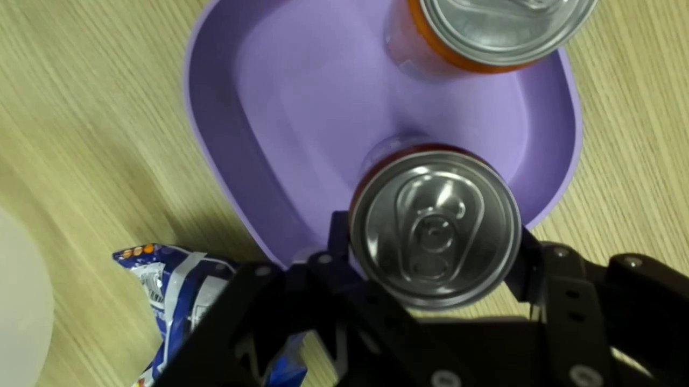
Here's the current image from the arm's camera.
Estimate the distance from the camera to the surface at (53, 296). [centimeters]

27.0

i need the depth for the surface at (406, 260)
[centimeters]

13.6

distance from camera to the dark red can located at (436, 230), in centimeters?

13.3

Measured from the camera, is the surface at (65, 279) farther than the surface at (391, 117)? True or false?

true

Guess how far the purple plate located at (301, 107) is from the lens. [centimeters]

23.2

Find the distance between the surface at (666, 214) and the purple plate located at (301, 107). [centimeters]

23.1

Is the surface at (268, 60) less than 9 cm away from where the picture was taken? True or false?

false

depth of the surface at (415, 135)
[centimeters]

23.6

